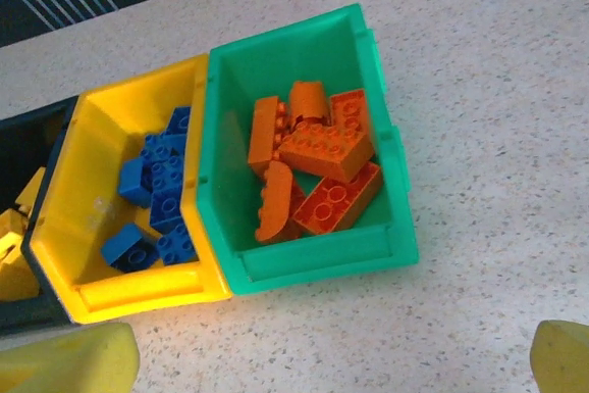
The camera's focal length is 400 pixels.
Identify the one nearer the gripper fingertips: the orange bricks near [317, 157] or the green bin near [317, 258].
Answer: the green bin
